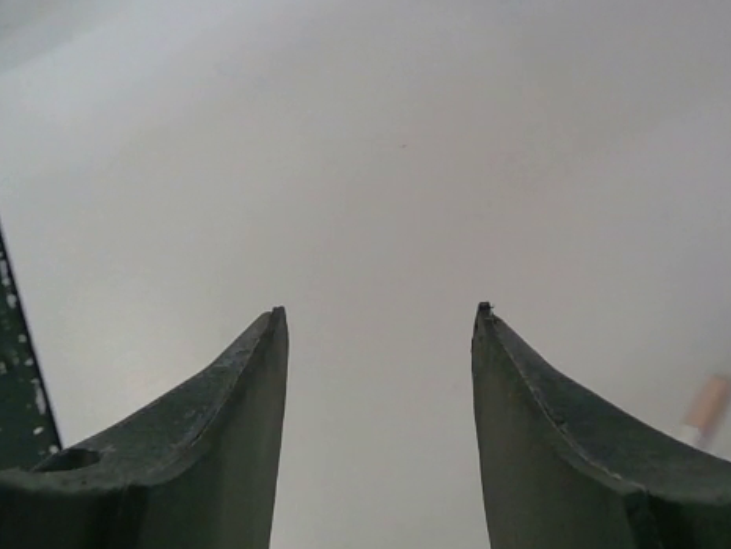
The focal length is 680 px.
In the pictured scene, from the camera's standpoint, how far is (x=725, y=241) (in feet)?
1.27

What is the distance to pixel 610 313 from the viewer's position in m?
0.39

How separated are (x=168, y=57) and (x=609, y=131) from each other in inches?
12.83

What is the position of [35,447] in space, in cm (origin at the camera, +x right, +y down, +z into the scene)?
(-20.3, 10.7, 42.7)

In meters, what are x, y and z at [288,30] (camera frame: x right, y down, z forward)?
(-0.057, -0.182, 0.501)

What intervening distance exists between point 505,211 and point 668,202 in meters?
0.10

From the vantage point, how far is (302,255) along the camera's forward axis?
0.44 meters

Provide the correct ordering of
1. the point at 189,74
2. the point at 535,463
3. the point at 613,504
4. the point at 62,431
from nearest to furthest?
the point at 613,504 → the point at 535,463 → the point at 62,431 → the point at 189,74

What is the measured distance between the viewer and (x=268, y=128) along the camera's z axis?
1.557 ft

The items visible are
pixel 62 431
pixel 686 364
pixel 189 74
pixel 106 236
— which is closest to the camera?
pixel 686 364

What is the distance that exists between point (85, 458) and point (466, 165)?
383mm

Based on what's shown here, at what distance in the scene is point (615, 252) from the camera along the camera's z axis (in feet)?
1.30

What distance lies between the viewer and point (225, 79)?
497mm

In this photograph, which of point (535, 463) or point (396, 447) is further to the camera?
point (396, 447)

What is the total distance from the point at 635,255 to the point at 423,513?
19.2 cm

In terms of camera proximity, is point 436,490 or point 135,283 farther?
point 135,283

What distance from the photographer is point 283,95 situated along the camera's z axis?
0.48 meters

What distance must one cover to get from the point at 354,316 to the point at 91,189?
8.58 inches

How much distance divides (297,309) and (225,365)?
1.037ft

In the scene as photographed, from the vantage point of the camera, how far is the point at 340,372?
40.7 cm

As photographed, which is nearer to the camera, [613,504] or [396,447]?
[613,504]

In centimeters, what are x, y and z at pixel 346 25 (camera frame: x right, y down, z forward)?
(-1.3, -18.2, 49.2)

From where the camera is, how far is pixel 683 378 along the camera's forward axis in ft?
1.21
